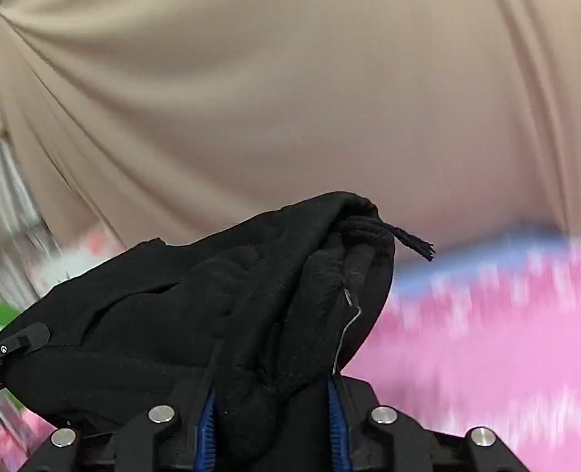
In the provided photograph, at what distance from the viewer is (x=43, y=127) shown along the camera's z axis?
72.3cm

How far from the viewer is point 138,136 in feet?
2.039

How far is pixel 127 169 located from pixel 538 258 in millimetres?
876

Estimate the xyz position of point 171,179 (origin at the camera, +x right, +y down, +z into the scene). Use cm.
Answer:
(-24.5, -12.0, 66.1)

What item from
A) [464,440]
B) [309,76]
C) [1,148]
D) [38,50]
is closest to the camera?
[464,440]

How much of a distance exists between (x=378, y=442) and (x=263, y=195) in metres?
0.573

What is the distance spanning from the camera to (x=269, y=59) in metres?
0.467

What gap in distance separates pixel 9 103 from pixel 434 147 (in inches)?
45.57

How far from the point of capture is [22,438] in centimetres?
42.6

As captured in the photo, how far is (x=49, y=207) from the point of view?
889mm

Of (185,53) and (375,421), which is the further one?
(185,53)

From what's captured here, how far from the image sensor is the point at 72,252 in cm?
82.8

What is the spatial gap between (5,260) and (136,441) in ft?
3.873

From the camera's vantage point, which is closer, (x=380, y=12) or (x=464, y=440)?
(x=464, y=440)

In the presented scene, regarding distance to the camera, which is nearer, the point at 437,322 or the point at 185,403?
the point at 185,403

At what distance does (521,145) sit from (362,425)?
0.575m

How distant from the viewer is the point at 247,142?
1.830ft

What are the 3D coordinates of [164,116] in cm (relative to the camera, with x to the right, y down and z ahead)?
(-23.0, -22.8, 56.6)

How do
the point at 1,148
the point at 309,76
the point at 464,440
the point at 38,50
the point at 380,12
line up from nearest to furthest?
the point at 464,440 → the point at 380,12 → the point at 309,76 → the point at 38,50 → the point at 1,148

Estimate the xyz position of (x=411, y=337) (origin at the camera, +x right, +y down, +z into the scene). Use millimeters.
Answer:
(187, 150, 470)

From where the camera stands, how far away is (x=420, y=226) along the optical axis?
23.18 inches

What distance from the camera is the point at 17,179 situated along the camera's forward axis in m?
0.855

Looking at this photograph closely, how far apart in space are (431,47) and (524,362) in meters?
0.449
